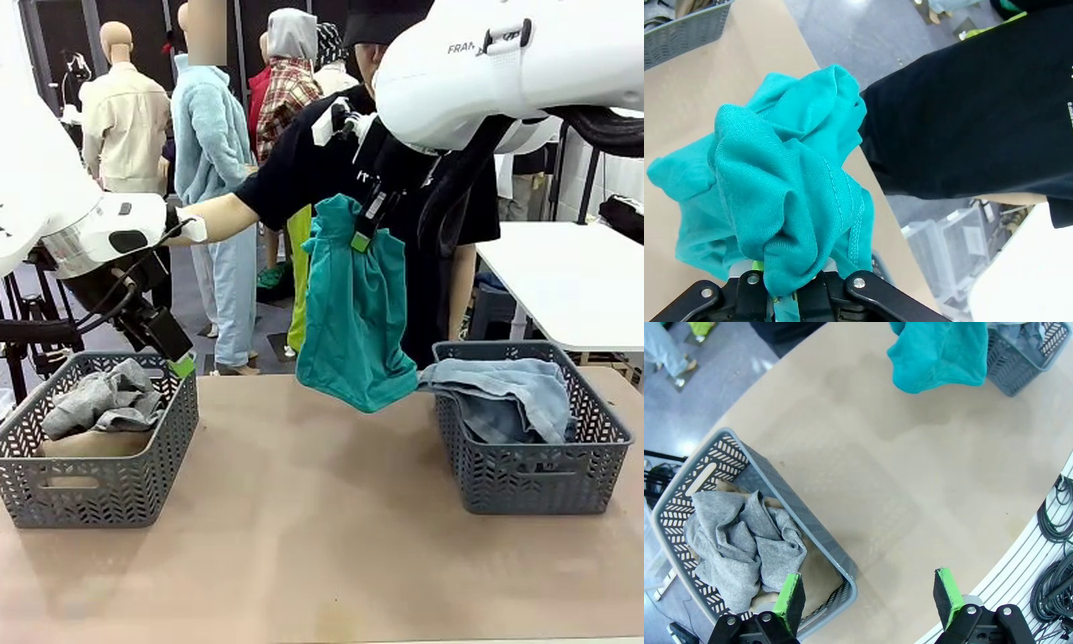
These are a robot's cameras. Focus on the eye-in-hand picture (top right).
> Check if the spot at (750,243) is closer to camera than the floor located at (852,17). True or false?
True
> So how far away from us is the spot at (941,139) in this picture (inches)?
19.8 in
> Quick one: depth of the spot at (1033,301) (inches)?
33.4 in
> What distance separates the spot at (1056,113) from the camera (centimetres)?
33.3 cm
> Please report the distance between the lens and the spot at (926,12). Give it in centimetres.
191.9 cm
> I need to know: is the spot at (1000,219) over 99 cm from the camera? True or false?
True
